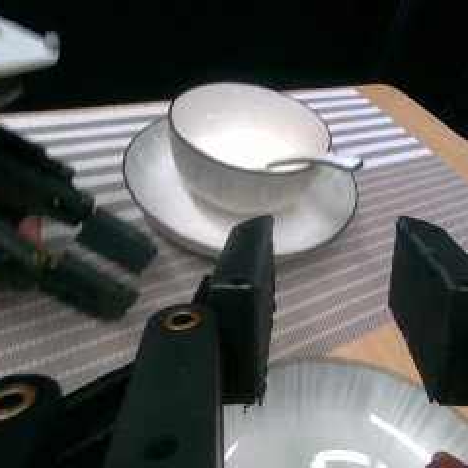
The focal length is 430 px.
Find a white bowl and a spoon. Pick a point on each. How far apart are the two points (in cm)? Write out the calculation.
White bowl: pixel (242, 125), depth: about 33.9 cm
Spoon: pixel (336, 160), depth: about 26.1 cm
Difference across the image: about 7.8 cm
Depth difference = 33.9 - 26.1 = 7.8 cm
Distance = sqrt(difference across the image^2 + depth difference^2) = sqrt(7.8^2 + 7.8^2) = 11.0 cm
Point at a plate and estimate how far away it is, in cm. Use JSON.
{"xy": [190, 219], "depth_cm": 31.3}
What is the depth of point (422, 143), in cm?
49.0
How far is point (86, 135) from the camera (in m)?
0.367
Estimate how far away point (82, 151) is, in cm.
35.0
